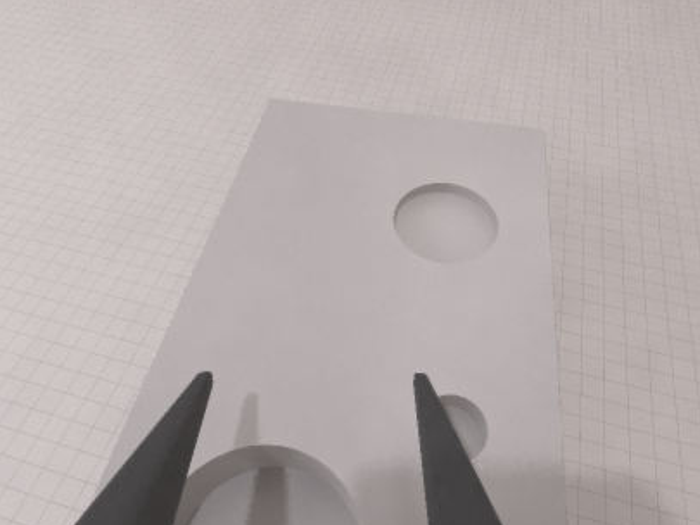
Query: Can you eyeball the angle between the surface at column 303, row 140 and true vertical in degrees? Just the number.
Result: 90
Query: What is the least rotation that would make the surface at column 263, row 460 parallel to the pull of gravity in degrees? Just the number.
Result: 1
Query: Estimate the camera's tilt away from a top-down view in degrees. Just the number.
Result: 35
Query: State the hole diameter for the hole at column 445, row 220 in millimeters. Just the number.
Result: 37
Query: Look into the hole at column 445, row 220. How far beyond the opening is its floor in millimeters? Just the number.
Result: 5
